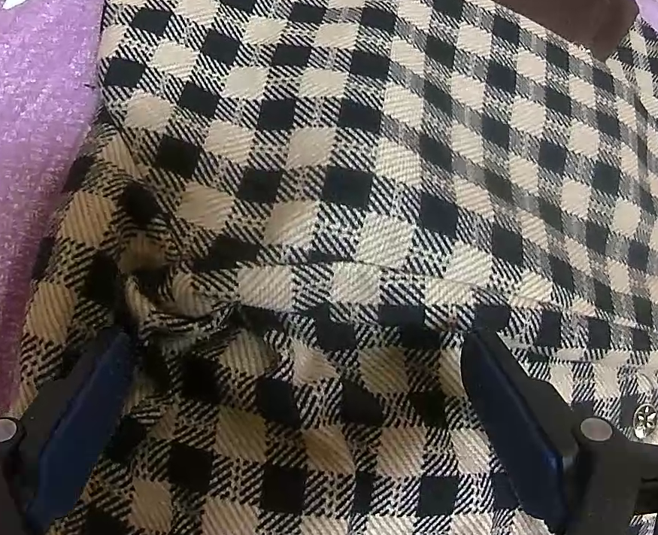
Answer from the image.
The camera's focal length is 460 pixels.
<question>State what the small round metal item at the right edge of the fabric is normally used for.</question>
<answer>It looks like a button or snap, which is normally used to fasten clothing closed.</answer>
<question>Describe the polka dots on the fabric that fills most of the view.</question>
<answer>The fabric has no polka dots; it has a black-and-cream checked pattern.</answer>
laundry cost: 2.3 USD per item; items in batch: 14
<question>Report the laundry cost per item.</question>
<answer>2.3 USD per item</answer>
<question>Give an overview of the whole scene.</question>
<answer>A wrinkled black-and-cream checked garment fills most of the view, lying on a purple surface that shows at the left. Two dark gripper fingers reach in from the bottom corners, and a patch of brown shows at the top right.</answer>
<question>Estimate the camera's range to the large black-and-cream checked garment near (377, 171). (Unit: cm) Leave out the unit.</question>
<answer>13.3</answer>
